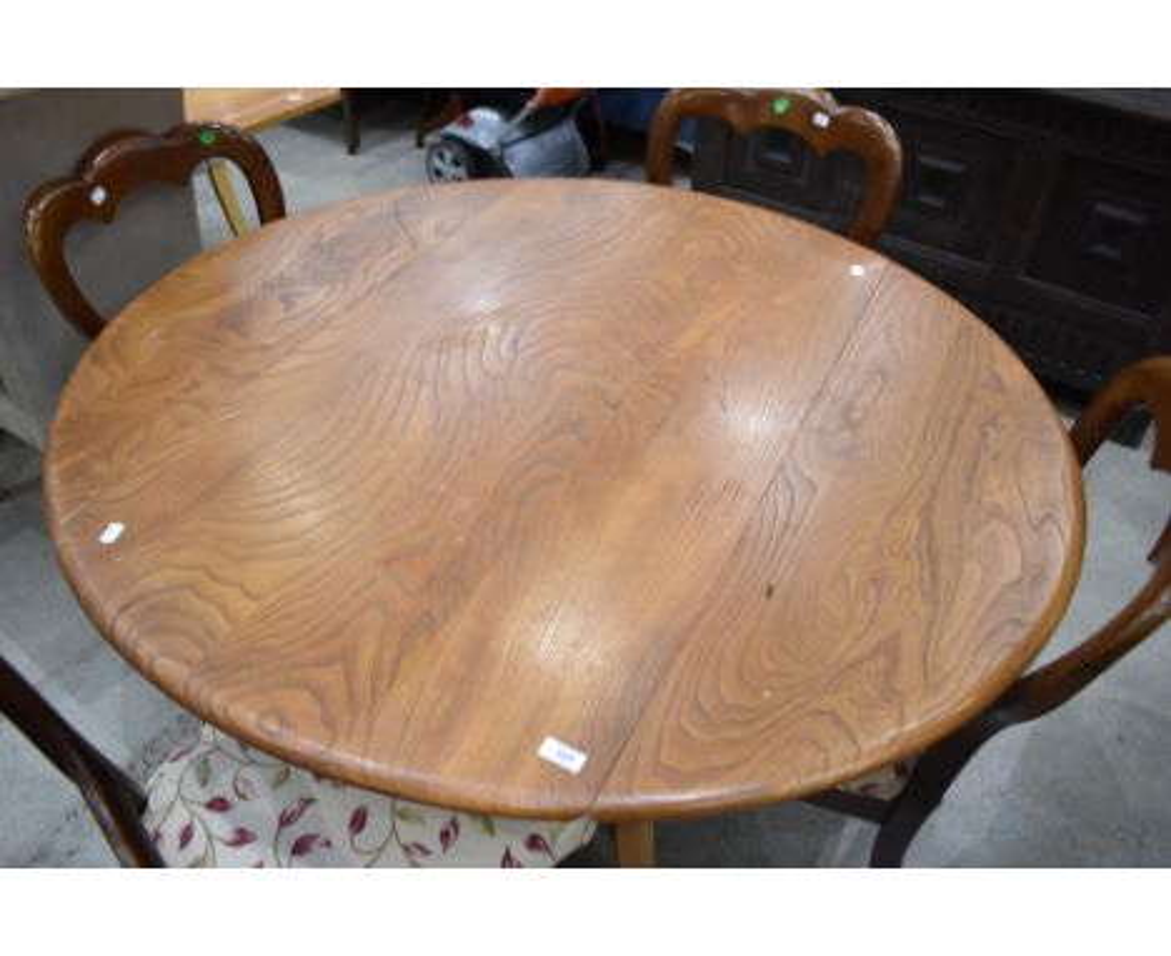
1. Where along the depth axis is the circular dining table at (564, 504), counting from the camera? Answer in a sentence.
In this image, the depth of the circular dining table at (564, 504) is roughly 4.0 feet.
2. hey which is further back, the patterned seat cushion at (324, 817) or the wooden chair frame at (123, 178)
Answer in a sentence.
From the camera's viewpoint, the farther of the patterned seat cushion at (324, 817) and the wooden chair frame at (123, 178) is the wooden chair frame.
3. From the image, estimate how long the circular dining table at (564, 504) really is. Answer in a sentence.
At its longest, the circular dining table at (564, 504) measures roughly 3.5 feet.
